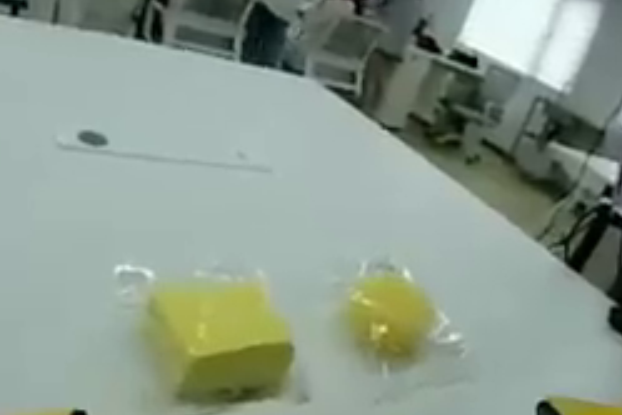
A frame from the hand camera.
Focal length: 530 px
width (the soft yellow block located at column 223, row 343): 3.6 in
